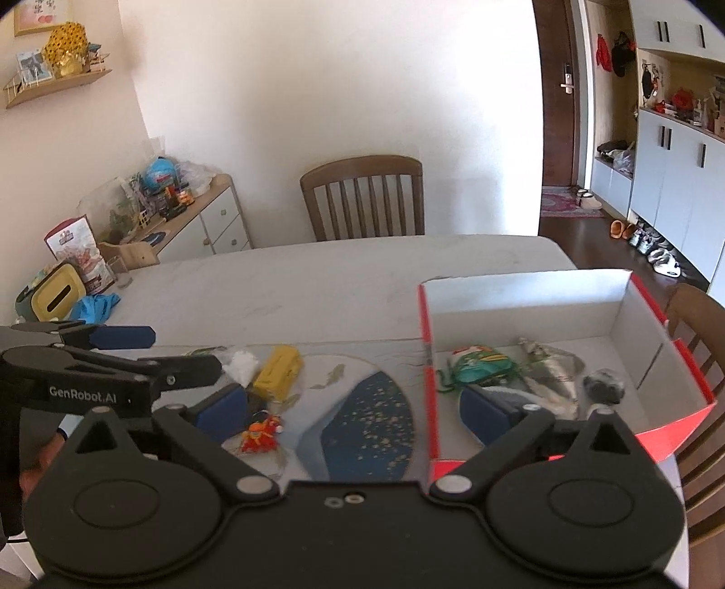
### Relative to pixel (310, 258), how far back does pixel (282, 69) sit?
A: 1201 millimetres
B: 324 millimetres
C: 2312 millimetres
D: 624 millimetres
B

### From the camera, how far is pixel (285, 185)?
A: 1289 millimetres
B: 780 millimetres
A

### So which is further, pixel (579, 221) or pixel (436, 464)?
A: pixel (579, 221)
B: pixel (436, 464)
A

